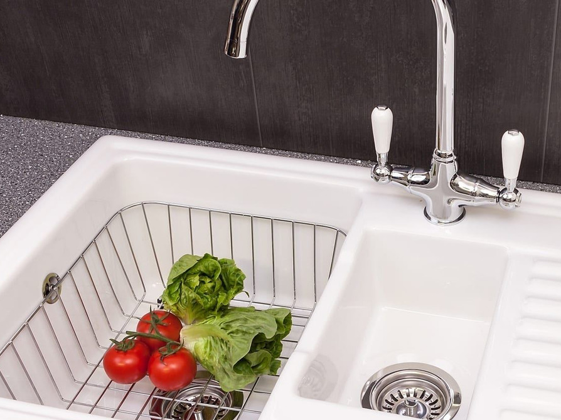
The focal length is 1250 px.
How long is the sink drain strainer at x=413, y=392 from one end to the other? Tell me briefly.

Approximately 0.11 meters.

Which is farther from the spot the photo was taken from, the sink drain strainer at x=413, y=392 or the stainless steel wire basket at x=134, y=292? Tell me briefly.

the stainless steel wire basket

Can the hand, opened 0.01 meters, get around the white lever tap handle at x=512, y=157?

no

Find the real distance, not the image one, between the sink drain strainer at x=413, y=392 and the red tomato at x=127, y=363. Tell me briefly.

Straight line: 0.32 meters.

How far does the camera sit from the red tomato at x=127, y=363? Tell me briefly.

I'd estimate 1.42 meters.

Planning a pinch grasp: is the green lettuce at x=238, y=343 narrower than the 0.2 meters finger gap?

yes

I'm curious how wide the red tomato at x=127, y=363 is. Tell me briefly.

It measures about 0.06 meters.

